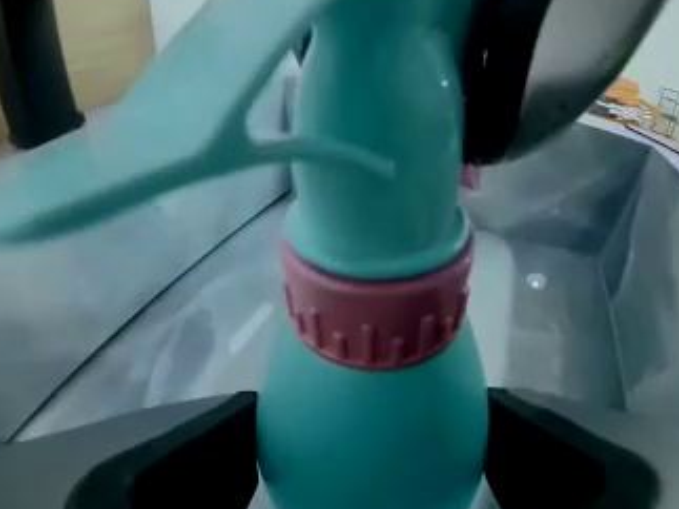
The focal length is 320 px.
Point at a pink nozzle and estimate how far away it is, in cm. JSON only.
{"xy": [358, 324], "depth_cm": 5.3}
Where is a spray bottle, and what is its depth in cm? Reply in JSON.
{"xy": [373, 398], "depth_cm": 5.6}
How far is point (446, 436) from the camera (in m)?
0.061
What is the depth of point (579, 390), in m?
0.179
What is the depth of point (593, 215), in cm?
26.6
